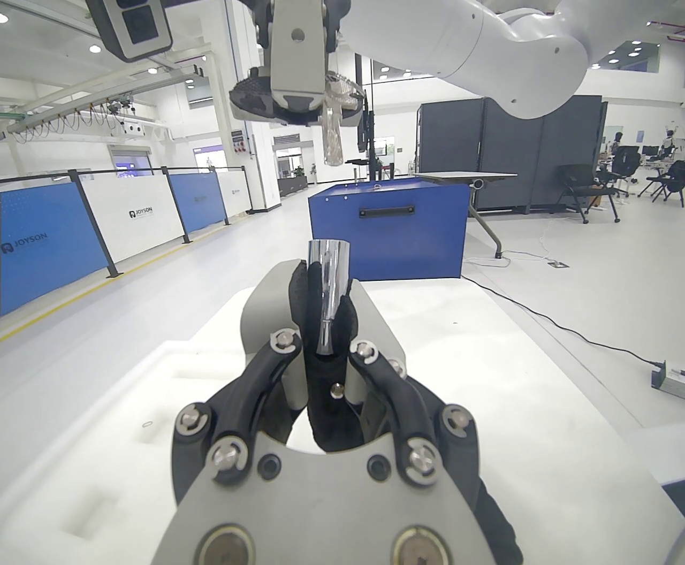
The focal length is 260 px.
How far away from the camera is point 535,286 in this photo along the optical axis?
181.5cm

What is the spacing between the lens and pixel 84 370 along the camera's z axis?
138.4 cm

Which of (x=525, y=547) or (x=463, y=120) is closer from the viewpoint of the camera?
(x=525, y=547)

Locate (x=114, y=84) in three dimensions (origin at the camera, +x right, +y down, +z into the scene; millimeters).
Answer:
(-4269, -4051, 4691)

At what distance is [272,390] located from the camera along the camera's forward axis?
72 mm

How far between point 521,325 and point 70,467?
1812mm

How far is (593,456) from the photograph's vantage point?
8.65 inches

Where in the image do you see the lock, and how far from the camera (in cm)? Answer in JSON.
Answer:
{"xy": [327, 254], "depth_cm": 10.8}

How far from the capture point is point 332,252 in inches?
4.20

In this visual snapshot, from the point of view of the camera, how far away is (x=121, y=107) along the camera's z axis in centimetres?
513.6

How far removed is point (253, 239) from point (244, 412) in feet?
13.466

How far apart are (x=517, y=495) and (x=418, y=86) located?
6.910 meters

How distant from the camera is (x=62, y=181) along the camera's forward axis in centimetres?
266.5

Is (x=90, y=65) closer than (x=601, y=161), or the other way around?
(x=601, y=161)

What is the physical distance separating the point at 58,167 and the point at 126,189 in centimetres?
263.2

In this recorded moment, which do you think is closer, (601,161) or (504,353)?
(504,353)

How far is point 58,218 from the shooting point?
97.25 inches

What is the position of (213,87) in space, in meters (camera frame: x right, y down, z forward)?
(-2.191, -3.813, 4.694)
